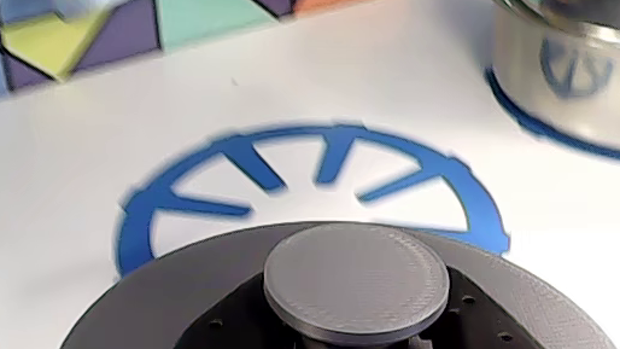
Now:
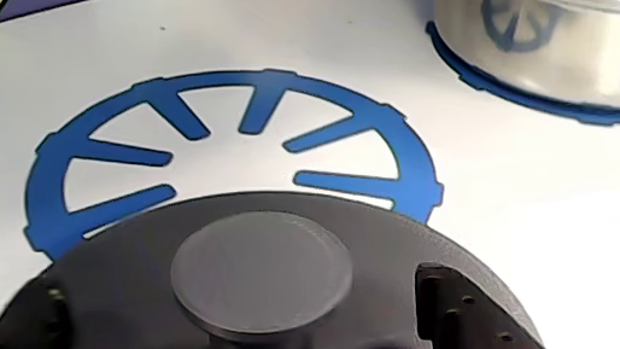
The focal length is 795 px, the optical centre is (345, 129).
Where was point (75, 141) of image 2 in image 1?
[157, 194]
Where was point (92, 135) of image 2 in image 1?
[172, 186]
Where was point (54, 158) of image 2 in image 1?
[140, 212]
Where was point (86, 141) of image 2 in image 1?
[168, 193]
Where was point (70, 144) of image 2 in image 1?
[153, 197]
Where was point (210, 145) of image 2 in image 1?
[286, 196]
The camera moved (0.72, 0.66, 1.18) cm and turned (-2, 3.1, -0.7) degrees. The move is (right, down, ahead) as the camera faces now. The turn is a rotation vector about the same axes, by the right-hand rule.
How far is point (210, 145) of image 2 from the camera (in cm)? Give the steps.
In image 1: (286, 196)
Lens distortion: small
With the camera's turn undone = (286, 196) rotated by (2, -3.1, 0.7) degrees = (242, 167)
Disparity in x = 242 - 210 = 32 px
Pixels from centre = 242 - 345 = -103 px
Depth = (focal length · move right - pixels from centre · move ahead) / disparity = (795 · 0.72 - (-103) · 1.18) / 32 = (572.4 - (-121.54)) / 32 = 693.94 / 32 = 21.7 cm
